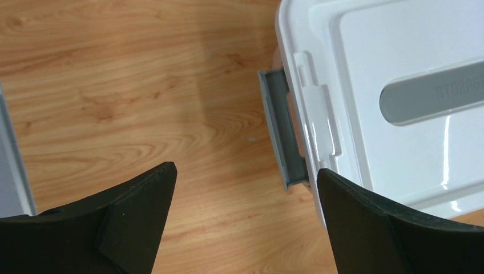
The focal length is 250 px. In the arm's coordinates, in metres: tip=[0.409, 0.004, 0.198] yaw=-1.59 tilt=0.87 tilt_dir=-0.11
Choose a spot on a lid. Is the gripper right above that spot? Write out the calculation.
Lid: at (383, 56)
Where the gripper would land: (232, 151)
Gap right in the image ~ 0.107 m
Gap up in the image ~ 0.083 m
Image right, in the arm's axes = (cos(yaw), sin(yaw)) = (cos(-1.59), sin(-1.59)) = (-0.019, -1.000)
Image up, in the arm's axes = (-sin(yaw), cos(yaw)) = (1.000, -0.019)
Move = gap right * image right + gap up * image up = 0.107 * (-0.019, -1.000) + 0.083 * (1.000, -0.019) = (0.081, -0.109) m
Goal = tip + move = (0.409, 0.004) + (0.081, -0.109) = (0.490, -0.105) m
Distance to move = sqrt(0.081**2 + (-0.109)**2) = 0.136 m
Lined up (within 0.02 m)? 0.136 >= 0.02, so no
